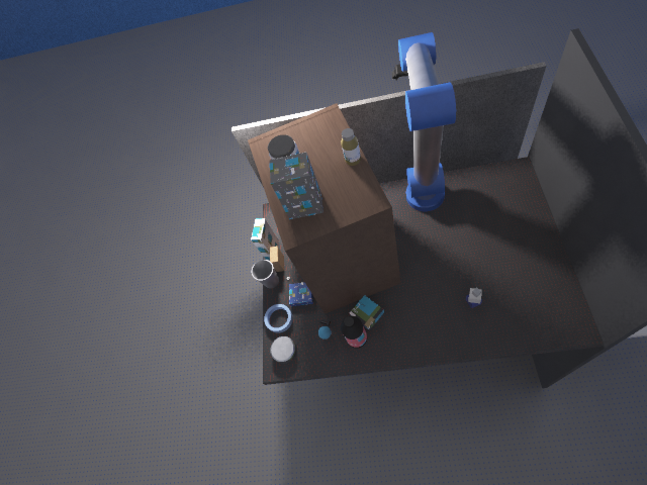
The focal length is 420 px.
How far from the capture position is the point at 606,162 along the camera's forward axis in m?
1.069

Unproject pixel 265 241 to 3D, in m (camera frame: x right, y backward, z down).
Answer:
(-0.208, -1.496, -0.002)

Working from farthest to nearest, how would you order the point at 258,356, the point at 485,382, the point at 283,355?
the point at 258,356 → the point at 485,382 → the point at 283,355

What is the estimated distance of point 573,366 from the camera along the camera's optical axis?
1484 mm

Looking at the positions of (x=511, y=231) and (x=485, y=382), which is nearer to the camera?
(x=511, y=231)

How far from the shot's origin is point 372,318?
4.531 feet

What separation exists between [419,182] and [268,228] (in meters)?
0.561

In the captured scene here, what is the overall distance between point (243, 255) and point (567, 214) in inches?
68.72

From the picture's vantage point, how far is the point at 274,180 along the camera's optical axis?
0.935 metres

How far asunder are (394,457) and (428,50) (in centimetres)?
167.8

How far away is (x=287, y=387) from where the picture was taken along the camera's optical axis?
210.5cm

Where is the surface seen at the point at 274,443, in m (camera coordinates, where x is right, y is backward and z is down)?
(-0.234, -1.996, 0.958)

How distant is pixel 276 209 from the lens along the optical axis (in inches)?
43.06

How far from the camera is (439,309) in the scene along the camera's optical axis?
138.1 centimetres

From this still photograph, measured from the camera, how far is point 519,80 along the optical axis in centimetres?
140.6

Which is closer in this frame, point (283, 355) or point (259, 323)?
point (283, 355)

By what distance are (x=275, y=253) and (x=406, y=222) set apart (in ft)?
1.637
